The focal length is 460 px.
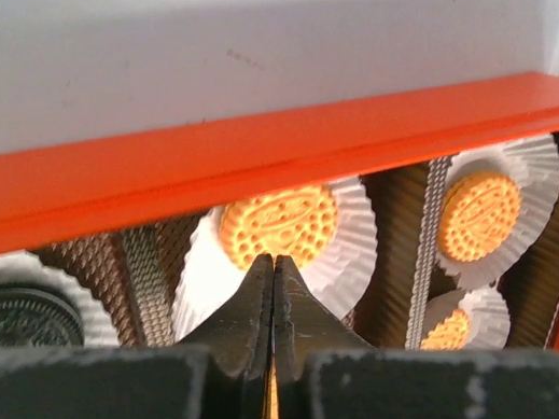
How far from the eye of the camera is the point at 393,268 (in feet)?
0.64

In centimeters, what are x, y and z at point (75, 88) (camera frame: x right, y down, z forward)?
(-6.4, -3.8, 14.5)

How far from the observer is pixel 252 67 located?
6.52 inches

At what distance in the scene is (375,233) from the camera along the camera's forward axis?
0.19m

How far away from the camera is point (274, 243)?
184 millimetres

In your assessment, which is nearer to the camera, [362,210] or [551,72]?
[362,210]

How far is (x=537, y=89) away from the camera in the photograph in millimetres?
193

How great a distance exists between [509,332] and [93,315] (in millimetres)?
237

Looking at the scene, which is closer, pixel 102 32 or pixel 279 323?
pixel 279 323

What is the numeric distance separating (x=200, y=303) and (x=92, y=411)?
160mm

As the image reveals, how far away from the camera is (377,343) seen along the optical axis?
218 mm

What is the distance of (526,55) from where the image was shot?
218mm

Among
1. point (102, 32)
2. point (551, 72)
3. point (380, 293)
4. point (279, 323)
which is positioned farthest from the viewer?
point (551, 72)

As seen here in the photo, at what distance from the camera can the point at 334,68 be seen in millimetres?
179

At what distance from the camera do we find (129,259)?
130mm

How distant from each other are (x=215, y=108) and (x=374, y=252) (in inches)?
3.50

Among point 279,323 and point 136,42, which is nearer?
point 279,323

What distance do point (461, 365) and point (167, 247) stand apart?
115 millimetres

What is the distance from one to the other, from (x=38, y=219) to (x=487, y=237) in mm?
209

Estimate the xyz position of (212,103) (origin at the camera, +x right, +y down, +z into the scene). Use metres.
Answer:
(-0.024, -0.038, 0.166)

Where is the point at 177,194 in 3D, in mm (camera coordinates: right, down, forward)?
(-26, -4, 119)

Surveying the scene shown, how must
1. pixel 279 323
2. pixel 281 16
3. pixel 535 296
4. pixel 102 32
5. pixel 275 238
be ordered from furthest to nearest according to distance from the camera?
1. pixel 535 296
2. pixel 275 238
3. pixel 281 16
4. pixel 102 32
5. pixel 279 323

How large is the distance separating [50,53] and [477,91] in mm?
162
